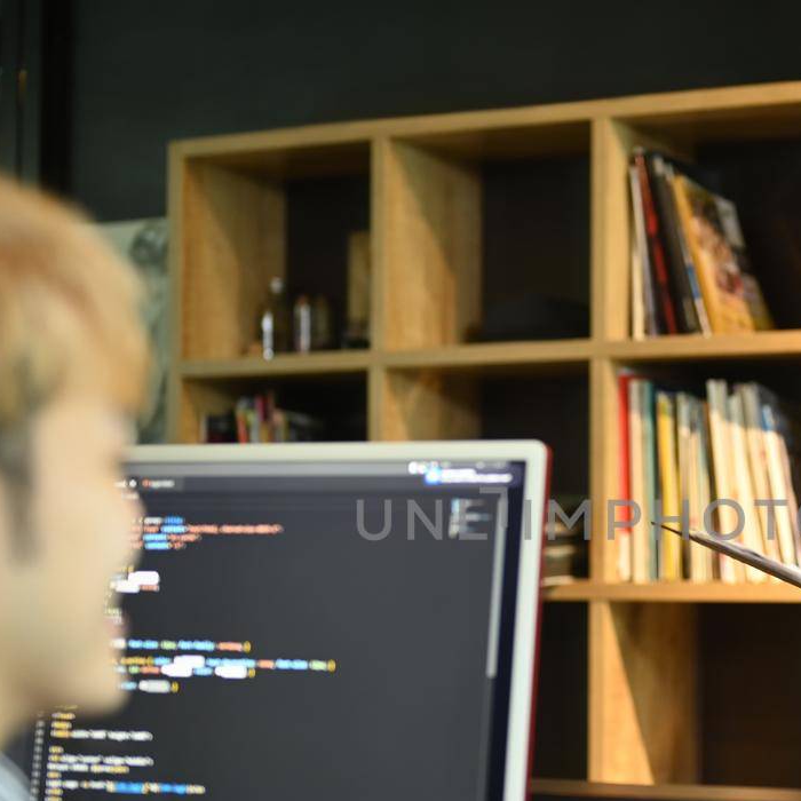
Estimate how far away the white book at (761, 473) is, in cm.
294.9
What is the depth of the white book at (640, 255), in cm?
299.8
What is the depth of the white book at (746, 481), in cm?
295.1
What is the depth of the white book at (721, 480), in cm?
296.3
